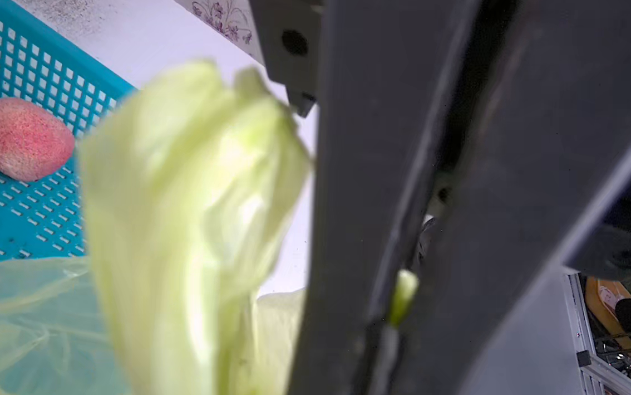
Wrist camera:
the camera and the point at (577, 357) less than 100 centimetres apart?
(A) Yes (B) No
(A) Yes
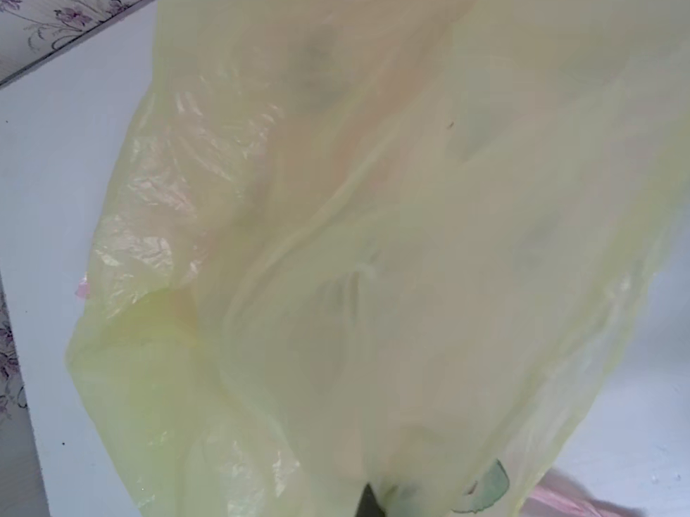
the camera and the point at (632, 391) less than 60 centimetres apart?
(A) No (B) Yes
(B) Yes
